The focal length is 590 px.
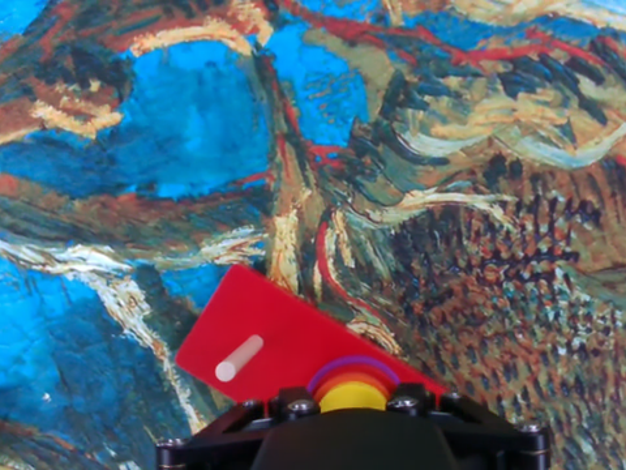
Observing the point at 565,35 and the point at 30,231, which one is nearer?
the point at 565,35

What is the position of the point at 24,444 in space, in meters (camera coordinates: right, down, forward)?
(-0.152, 0.111, 0.323)

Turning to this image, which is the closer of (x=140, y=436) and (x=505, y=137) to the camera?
(x=505, y=137)

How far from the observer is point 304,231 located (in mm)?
306

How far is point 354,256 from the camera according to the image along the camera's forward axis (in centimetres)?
30.4

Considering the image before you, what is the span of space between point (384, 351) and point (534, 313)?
80 millimetres

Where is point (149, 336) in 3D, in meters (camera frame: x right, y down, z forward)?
(-0.085, 0.053, 0.315)

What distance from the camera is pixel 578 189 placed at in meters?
0.292

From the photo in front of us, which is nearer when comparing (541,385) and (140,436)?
(541,385)

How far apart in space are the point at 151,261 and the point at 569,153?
0.222 meters

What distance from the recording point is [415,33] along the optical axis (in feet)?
0.978

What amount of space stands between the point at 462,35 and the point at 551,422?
0.666 ft

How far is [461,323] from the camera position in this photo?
0.299m

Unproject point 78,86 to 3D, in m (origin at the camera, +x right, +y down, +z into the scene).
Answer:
(-0.120, -0.076, 0.316)

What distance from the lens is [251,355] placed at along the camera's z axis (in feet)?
0.927

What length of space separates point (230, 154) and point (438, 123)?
10.8 cm

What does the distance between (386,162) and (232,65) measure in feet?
0.305

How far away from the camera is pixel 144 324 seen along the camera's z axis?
31.5cm

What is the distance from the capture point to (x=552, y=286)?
294 millimetres

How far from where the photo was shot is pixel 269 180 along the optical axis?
0.307 meters

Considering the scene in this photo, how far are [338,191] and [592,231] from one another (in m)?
0.132
